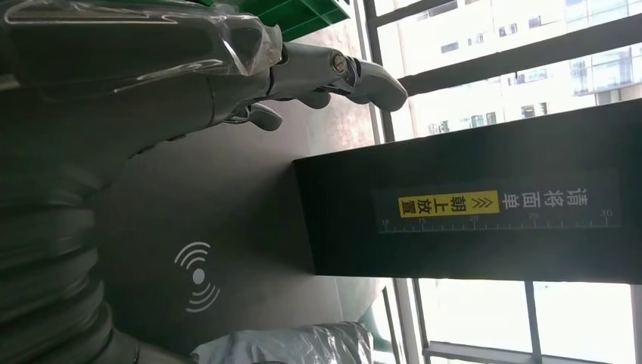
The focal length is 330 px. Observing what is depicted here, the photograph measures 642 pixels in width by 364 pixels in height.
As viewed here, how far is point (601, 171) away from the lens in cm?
26.1

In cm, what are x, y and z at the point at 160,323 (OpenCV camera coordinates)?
(-11.3, 9.7, 22.6)

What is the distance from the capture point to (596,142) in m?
0.259

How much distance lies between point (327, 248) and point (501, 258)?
19.1 centimetres

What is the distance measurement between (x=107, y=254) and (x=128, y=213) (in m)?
0.029

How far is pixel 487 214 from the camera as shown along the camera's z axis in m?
0.308

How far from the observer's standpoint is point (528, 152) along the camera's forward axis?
28.3cm

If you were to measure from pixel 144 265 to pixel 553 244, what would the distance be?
33.1 cm

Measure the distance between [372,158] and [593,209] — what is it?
20.0 centimetres

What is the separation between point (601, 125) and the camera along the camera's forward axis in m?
0.256

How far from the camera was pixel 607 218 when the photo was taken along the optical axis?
0.863ft

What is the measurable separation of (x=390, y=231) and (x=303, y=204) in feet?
0.382

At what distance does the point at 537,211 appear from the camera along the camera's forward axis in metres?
0.288

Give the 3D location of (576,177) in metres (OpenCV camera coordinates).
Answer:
(0.212, -0.007, 0.269)

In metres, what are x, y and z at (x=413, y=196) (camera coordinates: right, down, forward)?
(0.095, 0.011, 0.340)

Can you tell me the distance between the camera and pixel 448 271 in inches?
13.17

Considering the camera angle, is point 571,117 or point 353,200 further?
point 353,200

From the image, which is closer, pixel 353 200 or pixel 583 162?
pixel 583 162

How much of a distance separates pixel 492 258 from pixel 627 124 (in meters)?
0.151

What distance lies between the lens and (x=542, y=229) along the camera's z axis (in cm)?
28.7
